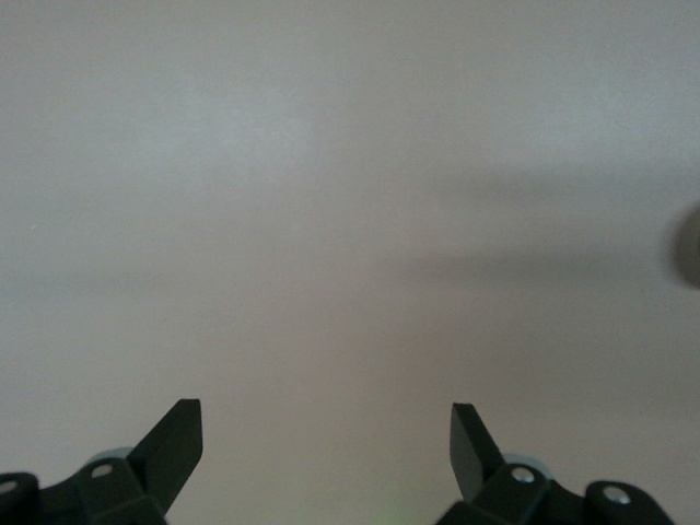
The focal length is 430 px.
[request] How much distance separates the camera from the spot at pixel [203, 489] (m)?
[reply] 0.638 m
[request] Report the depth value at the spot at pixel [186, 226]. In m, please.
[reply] 0.543 m
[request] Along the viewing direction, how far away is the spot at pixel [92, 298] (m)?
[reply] 0.571 m
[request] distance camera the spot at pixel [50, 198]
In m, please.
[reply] 0.541 m
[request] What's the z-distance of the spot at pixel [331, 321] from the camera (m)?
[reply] 0.566 m
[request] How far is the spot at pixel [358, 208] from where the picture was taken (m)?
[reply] 0.529 m
